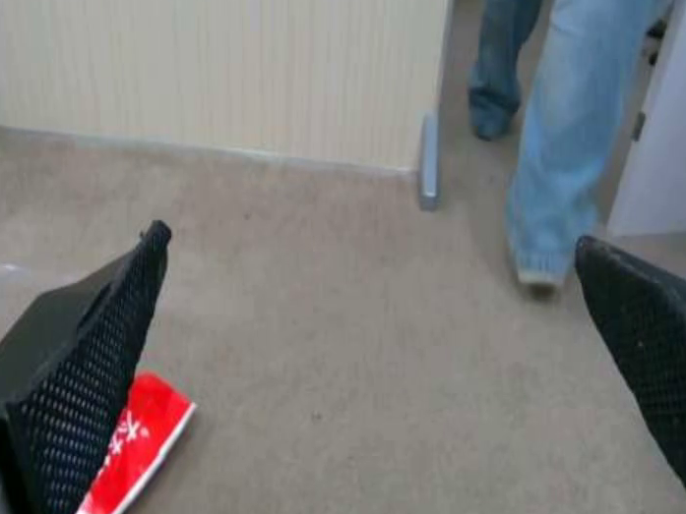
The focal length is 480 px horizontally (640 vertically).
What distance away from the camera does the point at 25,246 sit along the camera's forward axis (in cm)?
81.3

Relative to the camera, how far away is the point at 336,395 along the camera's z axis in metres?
0.64

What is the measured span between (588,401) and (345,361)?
33.3 cm

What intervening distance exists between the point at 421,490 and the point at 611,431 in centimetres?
27.4

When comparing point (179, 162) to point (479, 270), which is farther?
point (179, 162)

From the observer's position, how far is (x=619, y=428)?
0.63 meters

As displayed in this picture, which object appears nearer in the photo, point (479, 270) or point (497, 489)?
point (497, 489)

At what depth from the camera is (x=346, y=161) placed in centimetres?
113.0

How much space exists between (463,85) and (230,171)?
0.95 m

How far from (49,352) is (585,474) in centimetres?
62.8

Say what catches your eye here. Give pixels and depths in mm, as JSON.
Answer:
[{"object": "red-and-white snack packet", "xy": [127, 460], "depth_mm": 506}]

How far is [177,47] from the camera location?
40.89 inches

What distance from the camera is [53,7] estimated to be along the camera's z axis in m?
1.01

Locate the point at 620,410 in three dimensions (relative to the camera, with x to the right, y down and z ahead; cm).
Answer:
(37.5, 15.6, 65.4)

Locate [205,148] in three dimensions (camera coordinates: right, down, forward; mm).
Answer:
(-317, -188, 1125)

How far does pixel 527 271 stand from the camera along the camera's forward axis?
812 mm

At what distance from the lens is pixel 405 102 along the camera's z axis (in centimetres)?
107.6

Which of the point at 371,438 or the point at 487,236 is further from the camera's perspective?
the point at 487,236
